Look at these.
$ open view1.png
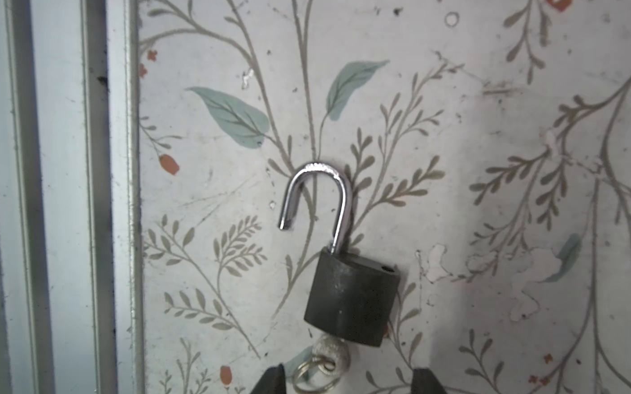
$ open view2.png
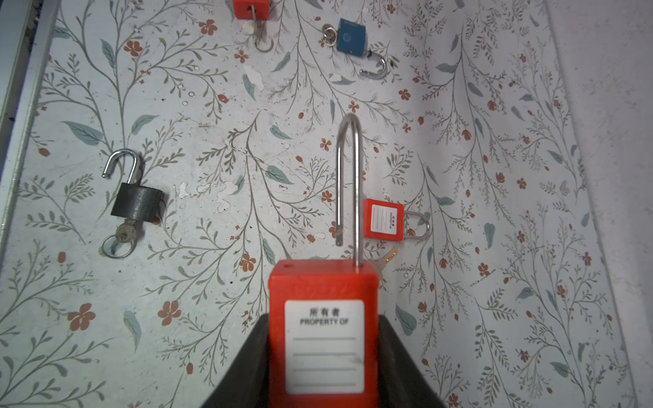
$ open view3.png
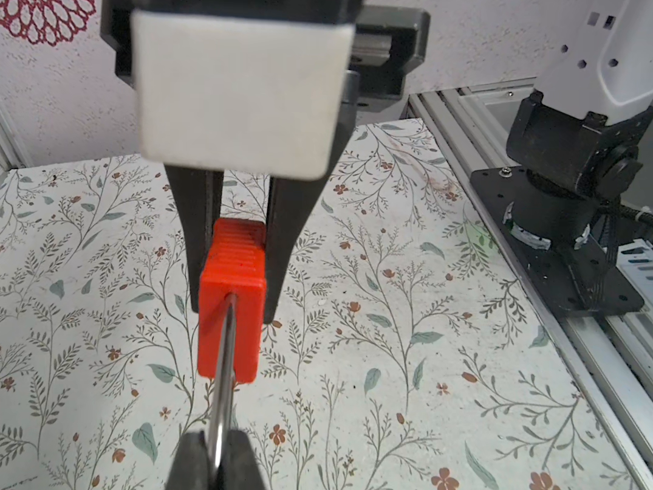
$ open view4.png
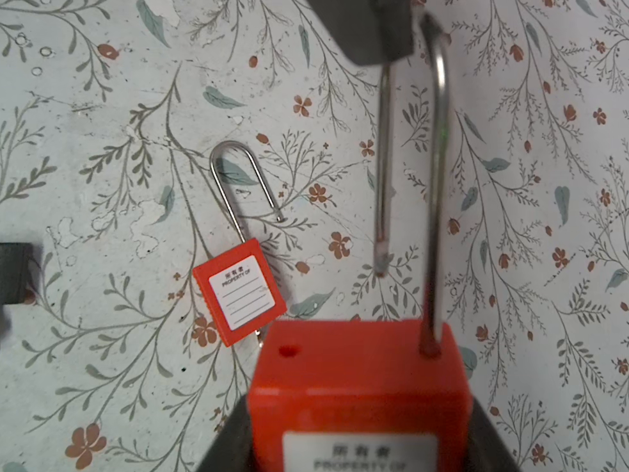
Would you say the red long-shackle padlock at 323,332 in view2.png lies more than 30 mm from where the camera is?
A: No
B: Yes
B
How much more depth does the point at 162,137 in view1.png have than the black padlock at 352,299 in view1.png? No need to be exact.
20 mm
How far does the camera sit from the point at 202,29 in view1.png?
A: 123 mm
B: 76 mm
A
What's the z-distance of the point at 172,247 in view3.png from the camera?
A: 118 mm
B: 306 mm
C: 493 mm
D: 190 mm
C
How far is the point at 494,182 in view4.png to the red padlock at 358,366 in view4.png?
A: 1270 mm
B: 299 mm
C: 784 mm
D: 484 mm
B
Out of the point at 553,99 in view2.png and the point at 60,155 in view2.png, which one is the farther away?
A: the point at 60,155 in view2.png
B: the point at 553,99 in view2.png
B
